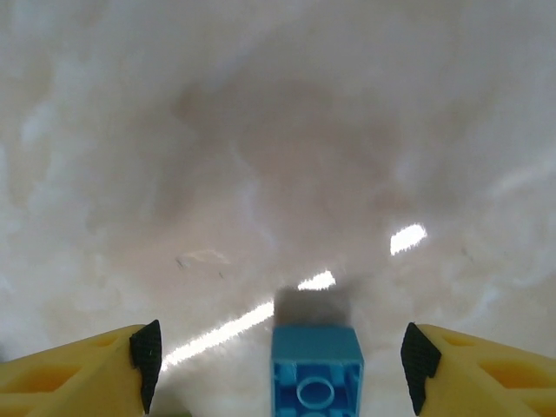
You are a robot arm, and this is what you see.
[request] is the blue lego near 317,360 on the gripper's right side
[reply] yep
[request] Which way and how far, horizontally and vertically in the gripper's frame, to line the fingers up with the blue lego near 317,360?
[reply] right 1.3 centimeters, down 2.4 centimeters
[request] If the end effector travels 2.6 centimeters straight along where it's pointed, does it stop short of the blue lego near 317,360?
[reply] nope
